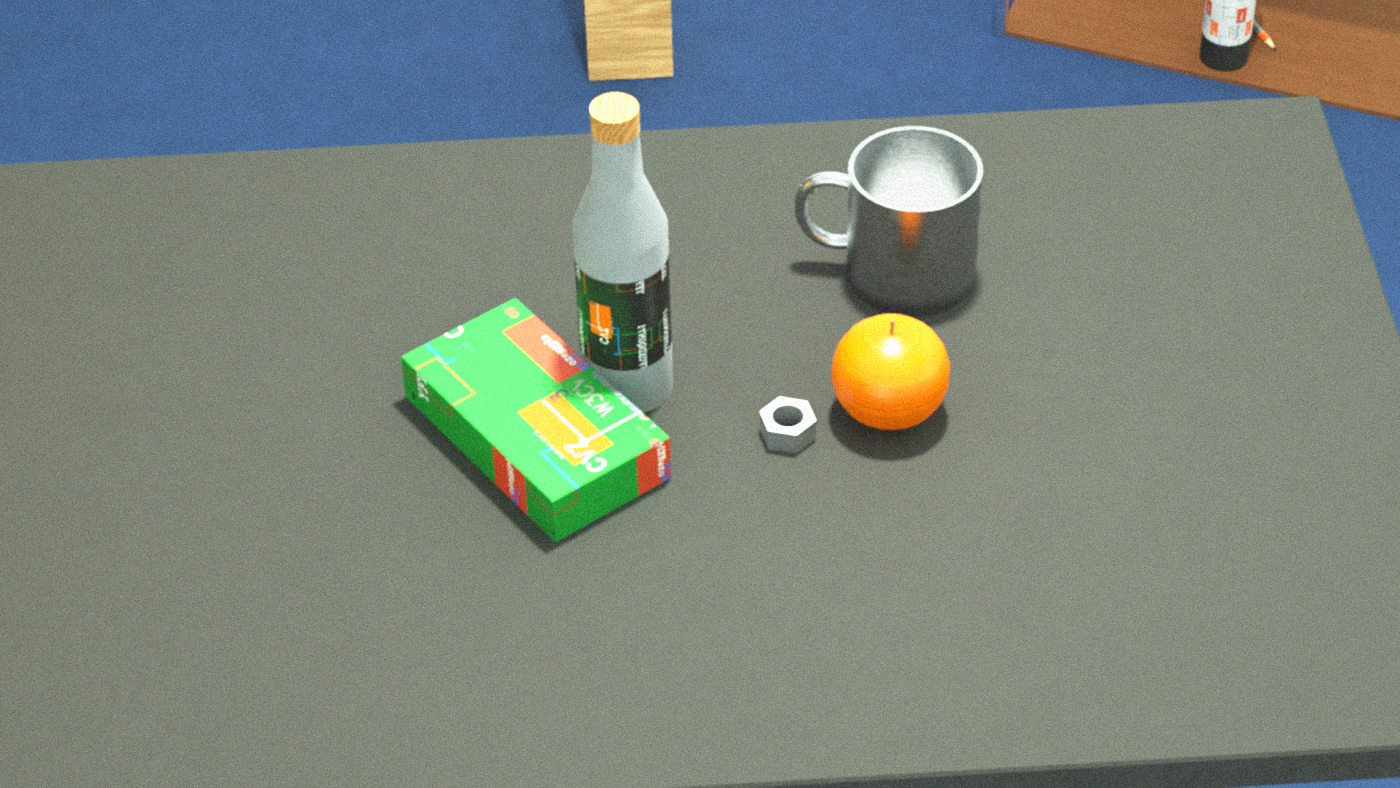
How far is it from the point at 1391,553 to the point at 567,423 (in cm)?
52.0

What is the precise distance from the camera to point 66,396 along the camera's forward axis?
6.485 feet

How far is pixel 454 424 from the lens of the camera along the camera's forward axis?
1.921 meters

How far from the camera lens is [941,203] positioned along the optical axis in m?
2.053

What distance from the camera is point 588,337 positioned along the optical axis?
1920 millimetres

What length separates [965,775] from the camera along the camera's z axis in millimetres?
1736

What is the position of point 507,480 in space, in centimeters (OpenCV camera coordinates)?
(-12.1, 5.5, 189.0)

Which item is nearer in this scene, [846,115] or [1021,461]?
[1021,461]

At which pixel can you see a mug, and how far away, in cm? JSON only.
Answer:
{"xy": [900, 240], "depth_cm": 197.3}

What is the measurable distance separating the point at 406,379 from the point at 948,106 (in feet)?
5.984

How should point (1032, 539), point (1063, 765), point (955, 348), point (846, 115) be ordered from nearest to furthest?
point (1063, 765), point (1032, 539), point (955, 348), point (846, 115)

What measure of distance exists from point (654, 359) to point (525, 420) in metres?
0.095

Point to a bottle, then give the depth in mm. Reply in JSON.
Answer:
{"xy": [623, 262], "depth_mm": 1862}

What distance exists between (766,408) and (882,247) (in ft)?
0.465

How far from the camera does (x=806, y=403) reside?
6.347 ft

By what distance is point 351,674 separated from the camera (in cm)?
179.7

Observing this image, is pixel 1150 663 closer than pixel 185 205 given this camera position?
Yes

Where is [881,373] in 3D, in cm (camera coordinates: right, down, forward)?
(11.5, -1.3, 189.2)

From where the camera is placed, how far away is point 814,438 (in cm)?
193.3
